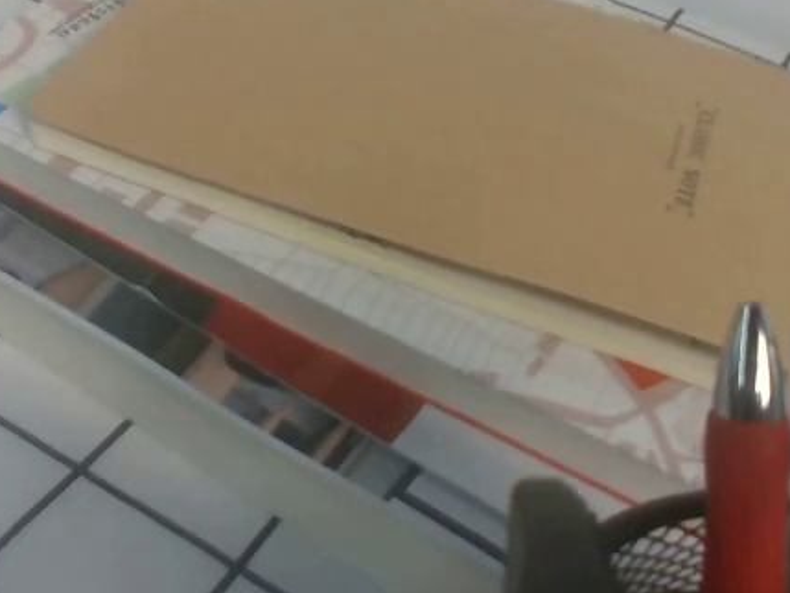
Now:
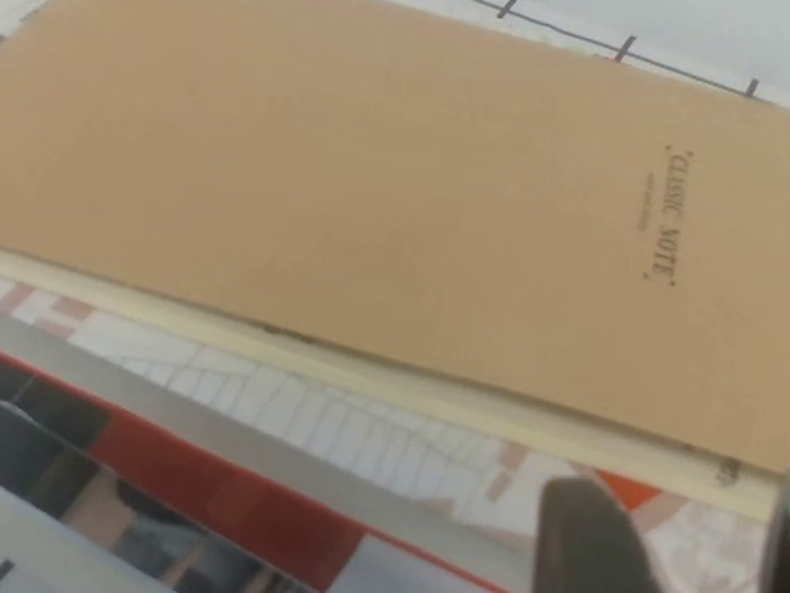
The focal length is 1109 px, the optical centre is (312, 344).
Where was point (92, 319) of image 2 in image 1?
[210, 221]
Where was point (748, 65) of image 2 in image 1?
[787, 41]
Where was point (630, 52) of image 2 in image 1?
[678, 23]
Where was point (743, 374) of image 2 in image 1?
[743, 288]
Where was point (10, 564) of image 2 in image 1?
[130, 421]
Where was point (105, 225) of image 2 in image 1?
[222, 146]
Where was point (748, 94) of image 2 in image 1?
[783, 65]
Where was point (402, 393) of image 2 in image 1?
[460, 290]
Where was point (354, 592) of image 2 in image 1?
[414, 443]
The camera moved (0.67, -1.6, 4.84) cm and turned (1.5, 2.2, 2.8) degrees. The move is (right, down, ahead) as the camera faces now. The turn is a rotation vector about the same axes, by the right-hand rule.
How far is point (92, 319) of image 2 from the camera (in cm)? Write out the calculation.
Match in image 1: (210, 221)
Lens distortion: small
Corrected for the turn = (210, 221) rotated by (-1.5, -2.2, -2.8) degrees = (162, 256)
Parallax in x = 162 − 92 = 70 px
Pixels from centre = 162 − 312 = -150 px
Depth = (focal length × move right − pixels from centre × move ahead) / parallax = (1109 × 0.67 − (-150) × 4.84) / 70 = (743.03 − (-726)) / 70 = 1469.03 / 70 = 21.0 cm
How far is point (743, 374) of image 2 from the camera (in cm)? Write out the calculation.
Match in image 1: (743, 288)
Lens distortion: small
Corrected for the turn = (743, 288) rotated by (-1.5, -2.2, -2.8) degrees = (692, 298)
Parallax in y = 298 − 374 = -76 px
Pixels from centre = 298 − 344 = -46 px
Depth = (focal length × move down − pixels from centre × move ahead) / parallax = (1109 × (-1.6) − (-46) × 4.84) / (-76) = (-1774.4 − (-222.64)) / (-76) = -1551.76 / (-76) = 20.4 cm
